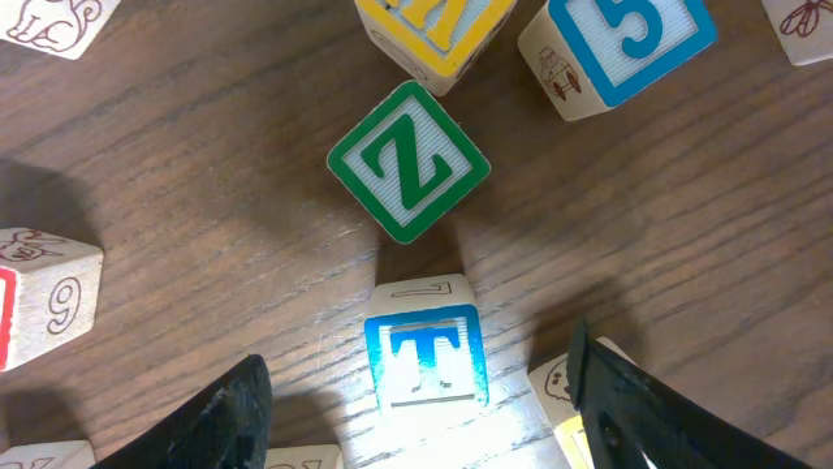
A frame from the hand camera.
The green-faced cube at column 406, row 160 — how wide is it in reality in inches?
Answer: My estimate is 1.2 inches.
